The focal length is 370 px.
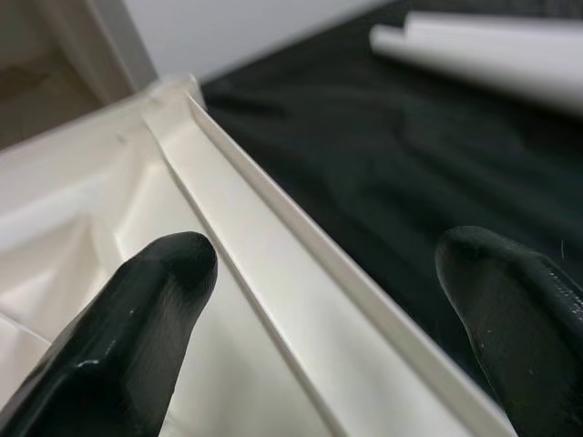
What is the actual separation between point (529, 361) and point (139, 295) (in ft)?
0.235

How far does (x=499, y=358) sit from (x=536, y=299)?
0.75 inches

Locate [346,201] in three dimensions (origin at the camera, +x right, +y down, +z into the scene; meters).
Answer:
(0.039, -0.014, 0.293)

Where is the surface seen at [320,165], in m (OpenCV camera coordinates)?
(0.021, -0.049, 0.333)

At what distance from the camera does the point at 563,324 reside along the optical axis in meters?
0.060

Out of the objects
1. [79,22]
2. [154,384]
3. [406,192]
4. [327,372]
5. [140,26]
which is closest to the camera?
[154,384]

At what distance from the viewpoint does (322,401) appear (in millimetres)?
167

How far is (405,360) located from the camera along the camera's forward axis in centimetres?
17.2

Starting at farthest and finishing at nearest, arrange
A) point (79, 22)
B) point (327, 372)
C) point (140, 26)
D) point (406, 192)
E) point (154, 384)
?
1. point (79, 22)
2. point (140, 26)
3. point (406, 192)
4. point (327, 372)
5. point (154, 384)

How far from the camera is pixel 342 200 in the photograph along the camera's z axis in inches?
11.57

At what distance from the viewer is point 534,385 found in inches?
2.64

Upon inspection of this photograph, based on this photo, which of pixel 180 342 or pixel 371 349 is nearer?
pixel 180 342

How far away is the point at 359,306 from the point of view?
8.02 inches

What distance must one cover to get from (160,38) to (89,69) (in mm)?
553

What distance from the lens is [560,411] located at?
6.1 centimetres

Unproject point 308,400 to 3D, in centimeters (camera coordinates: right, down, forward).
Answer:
(0.5, 8.3, 17.0)

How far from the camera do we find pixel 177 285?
0.077 m

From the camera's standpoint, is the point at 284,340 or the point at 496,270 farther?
the point at 284,340

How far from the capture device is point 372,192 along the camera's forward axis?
11.76 inches

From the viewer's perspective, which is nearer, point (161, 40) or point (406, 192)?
point (406, 192)

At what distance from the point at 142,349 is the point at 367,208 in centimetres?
23.9

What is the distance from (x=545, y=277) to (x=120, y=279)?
3.11 inches
